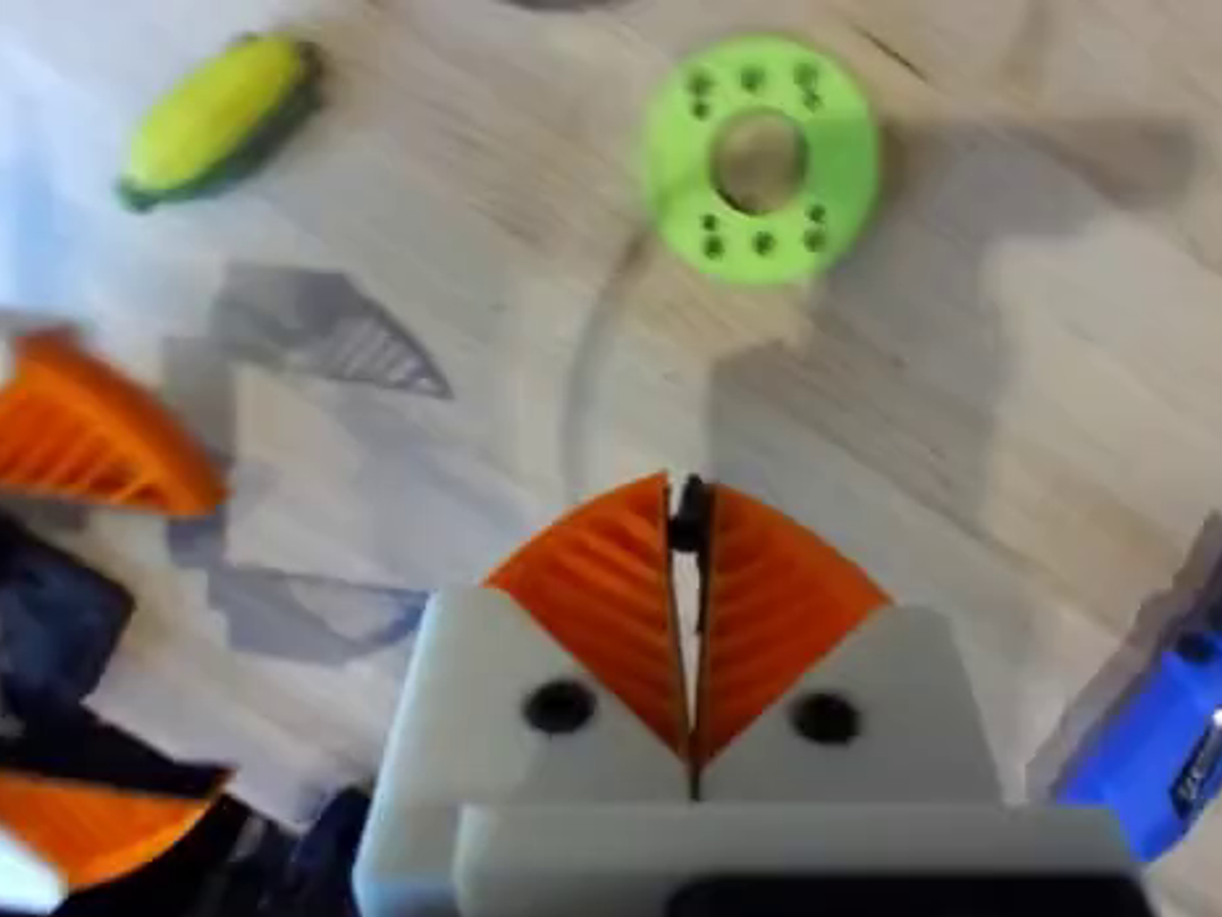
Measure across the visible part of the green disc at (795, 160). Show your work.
Physical size ≈ 8.6 cm
Opposite edges: (645, 160), (879, 160)
Size in the image = 879 − 645 = 234 px
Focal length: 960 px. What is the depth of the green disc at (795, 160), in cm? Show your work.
Depth = focal length × physical size ÷ size in the image = 960 × 8.6 ÷ 234 = 35.3 cm
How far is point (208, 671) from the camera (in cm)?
45.8
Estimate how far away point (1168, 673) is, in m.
0.387
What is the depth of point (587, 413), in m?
0.407
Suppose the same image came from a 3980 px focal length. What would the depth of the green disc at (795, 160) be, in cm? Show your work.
Depth = focal length × physical size ÷ size in the image = 3980 × 8.6 ÷ 234 = 146.3 cm
